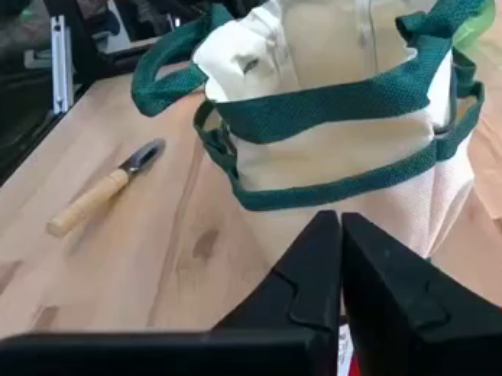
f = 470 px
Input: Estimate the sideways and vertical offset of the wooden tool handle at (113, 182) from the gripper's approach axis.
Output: It's 18.3 cm left and 12.4 cm down.
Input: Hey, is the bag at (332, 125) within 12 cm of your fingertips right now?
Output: Yep
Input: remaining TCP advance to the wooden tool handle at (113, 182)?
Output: 29.3 cm in the pointing direction.
